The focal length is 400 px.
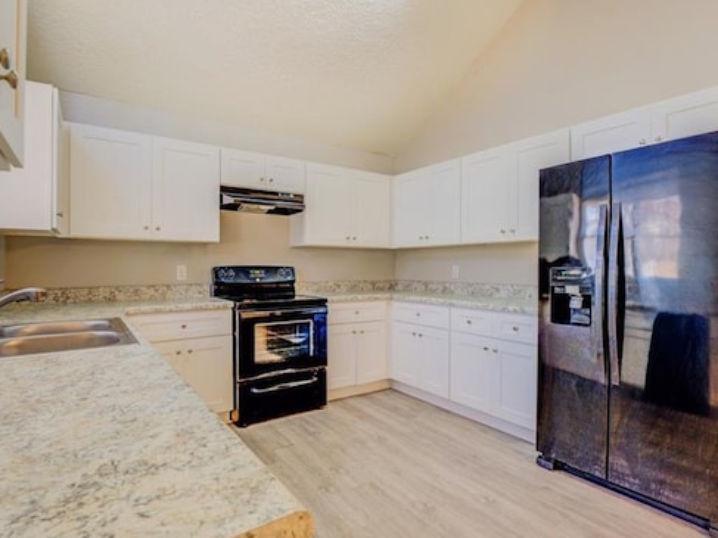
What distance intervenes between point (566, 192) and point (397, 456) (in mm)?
1884

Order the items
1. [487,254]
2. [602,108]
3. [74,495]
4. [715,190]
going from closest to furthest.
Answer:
1. [74,495]
2. [715,190]
3. [602,108]
4. [487,254]

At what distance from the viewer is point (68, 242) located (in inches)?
116

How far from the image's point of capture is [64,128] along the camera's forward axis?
2642 mm

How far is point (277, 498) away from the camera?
19.7 inches

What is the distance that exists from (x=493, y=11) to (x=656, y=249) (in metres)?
2.53

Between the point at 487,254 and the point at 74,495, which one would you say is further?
the point at 487,254

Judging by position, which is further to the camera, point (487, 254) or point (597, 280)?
point (487, 254)

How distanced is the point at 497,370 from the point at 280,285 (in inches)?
75.2

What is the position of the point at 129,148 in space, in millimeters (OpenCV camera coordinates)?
(-1681, -878, 2886)

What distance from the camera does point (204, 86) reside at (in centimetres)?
322

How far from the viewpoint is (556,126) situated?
3313mm

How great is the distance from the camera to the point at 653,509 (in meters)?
2.05

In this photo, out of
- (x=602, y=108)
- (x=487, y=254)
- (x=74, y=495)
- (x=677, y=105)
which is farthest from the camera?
(x=487, y=254)

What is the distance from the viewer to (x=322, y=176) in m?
3.80

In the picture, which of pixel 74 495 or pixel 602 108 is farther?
pixel 602 108

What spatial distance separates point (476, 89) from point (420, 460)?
325cm

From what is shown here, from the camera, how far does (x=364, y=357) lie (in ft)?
12.1

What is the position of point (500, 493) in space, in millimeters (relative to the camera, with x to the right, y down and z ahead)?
(750, 1199, 2175)

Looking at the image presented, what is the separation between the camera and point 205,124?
353 centimetres

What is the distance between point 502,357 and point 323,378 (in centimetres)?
142

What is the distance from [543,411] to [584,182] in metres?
1.35

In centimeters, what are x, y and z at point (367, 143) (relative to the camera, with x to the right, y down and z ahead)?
(9, -136, 443)
